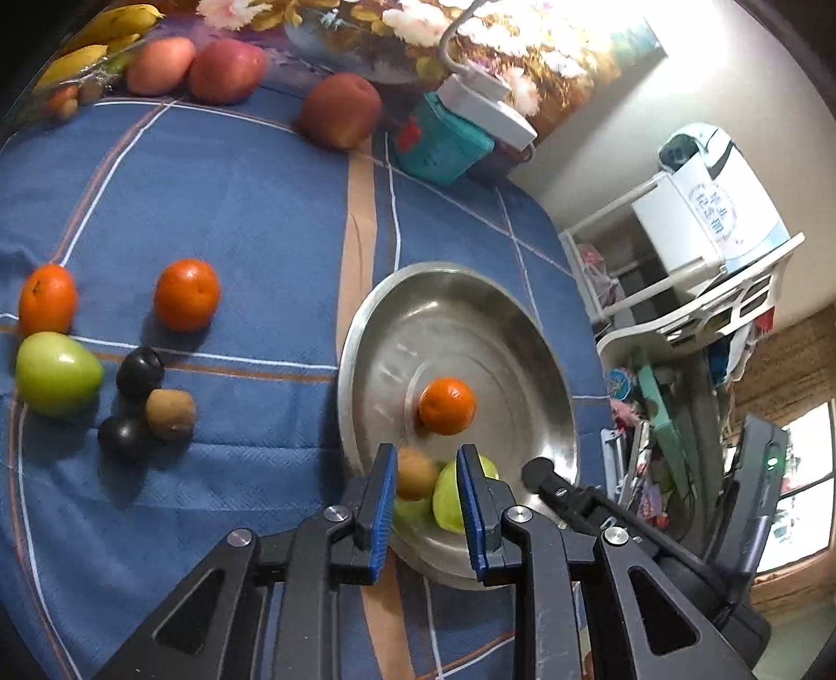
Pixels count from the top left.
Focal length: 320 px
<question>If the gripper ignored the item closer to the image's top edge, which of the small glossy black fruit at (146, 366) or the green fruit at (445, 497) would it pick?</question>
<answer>the green fruit</answer>
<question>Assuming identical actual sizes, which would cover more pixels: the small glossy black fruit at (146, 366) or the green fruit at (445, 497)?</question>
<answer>the small glossy black fruit</answer>
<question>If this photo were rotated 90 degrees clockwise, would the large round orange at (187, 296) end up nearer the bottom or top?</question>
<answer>top</answer>
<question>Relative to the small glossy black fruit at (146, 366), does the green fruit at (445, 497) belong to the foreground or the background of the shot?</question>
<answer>the background</answer>
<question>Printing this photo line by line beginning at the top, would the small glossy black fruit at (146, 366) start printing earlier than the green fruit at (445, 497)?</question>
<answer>yes</answer>
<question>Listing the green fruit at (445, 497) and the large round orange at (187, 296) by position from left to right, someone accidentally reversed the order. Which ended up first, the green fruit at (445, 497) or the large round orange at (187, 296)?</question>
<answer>the green fruit</answer>
